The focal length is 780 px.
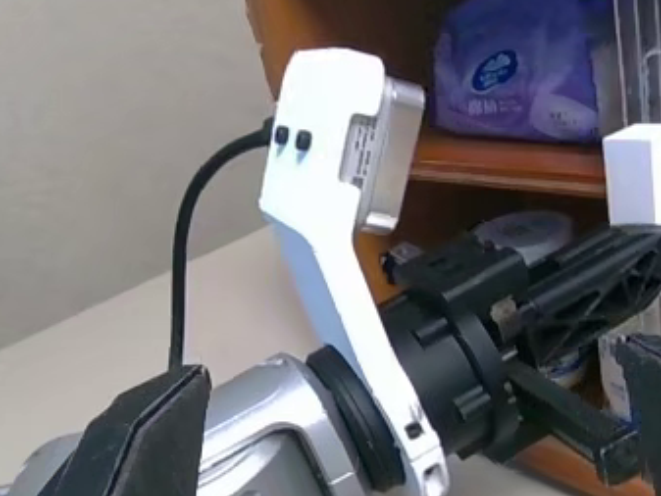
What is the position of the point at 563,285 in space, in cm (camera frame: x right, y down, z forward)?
(7.0, 1.1, 23.4)

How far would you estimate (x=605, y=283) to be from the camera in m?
0.239

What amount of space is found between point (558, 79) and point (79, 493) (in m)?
0.312

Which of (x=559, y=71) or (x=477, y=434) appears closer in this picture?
(x=477, y=434)

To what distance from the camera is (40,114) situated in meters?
0.798

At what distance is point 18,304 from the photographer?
0.809 metres

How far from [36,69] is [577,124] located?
0.615 m

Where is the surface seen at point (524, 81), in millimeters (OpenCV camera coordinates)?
(89, -75, 361)

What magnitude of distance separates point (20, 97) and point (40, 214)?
0.392 feet

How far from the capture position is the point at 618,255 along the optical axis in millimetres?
243

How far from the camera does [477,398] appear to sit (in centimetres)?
21.7

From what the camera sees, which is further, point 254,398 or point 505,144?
point 505,144

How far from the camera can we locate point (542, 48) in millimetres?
358

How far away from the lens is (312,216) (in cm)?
21.0

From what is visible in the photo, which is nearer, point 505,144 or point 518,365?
point 518,365

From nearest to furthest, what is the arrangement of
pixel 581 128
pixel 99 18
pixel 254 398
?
1. pixel 254 398
2. pixel 581 128
3. pixel 99 18

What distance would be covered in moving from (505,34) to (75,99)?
1.840ft

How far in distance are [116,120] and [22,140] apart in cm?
10.3

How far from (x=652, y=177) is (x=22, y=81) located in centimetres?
68.1

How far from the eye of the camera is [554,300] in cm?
23.2

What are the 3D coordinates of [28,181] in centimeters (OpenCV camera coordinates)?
(-31.0, -6.8, 80.0)

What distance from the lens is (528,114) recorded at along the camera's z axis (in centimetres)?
35.8

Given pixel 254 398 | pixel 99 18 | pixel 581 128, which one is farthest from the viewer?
pixel 99 18
